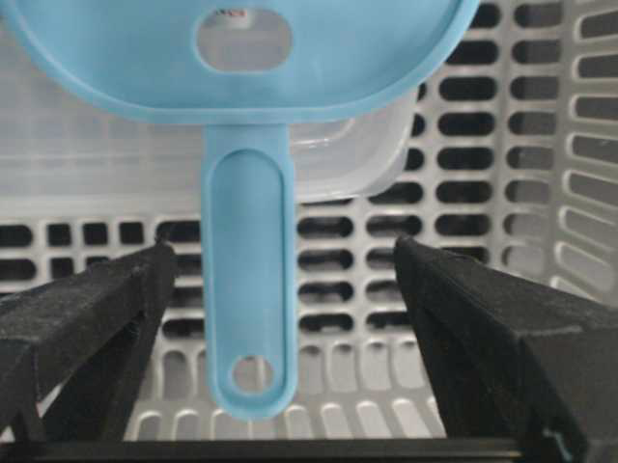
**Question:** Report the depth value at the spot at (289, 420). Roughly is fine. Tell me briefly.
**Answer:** About 250 mm.

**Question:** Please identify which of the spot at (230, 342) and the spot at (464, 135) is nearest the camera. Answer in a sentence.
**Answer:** The spot at (230, 342) is closest.

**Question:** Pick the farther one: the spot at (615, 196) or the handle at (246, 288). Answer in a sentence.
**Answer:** That would be the spot at (615, 196).

